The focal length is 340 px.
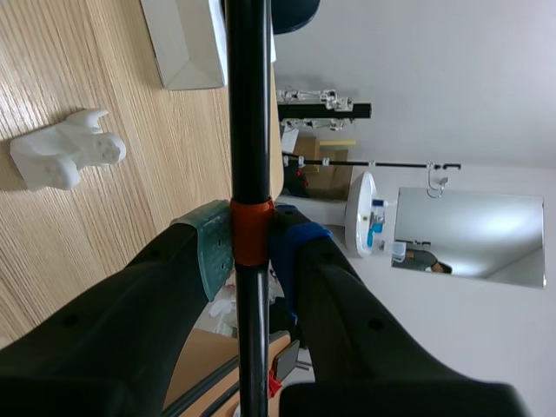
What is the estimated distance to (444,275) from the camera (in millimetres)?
2336

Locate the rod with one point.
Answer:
(248, 114)

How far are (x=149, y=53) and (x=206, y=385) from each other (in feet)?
1.519

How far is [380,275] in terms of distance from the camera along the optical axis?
2.480 metres

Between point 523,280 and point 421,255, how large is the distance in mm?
626

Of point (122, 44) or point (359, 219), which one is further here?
point (359, 219)

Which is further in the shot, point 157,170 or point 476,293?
point 476,293

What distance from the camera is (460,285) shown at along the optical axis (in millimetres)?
2285

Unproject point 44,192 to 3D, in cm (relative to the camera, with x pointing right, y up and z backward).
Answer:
(-18.9, 1.1, -26.7)

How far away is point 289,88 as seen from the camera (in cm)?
209.6

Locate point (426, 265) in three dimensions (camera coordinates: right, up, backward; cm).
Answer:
(101.0, -41.8, -239.6)

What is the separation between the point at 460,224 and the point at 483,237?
164 mm

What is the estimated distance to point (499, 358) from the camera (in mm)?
2095

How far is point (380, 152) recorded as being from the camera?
2575 millimetres

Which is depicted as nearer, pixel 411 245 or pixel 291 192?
pixel 411 245

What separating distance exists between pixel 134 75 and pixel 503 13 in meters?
1.574

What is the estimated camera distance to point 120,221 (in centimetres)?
34.2

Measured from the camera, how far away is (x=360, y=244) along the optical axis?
231.7cm

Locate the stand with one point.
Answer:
(65, 156)

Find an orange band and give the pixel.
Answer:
[250,233]
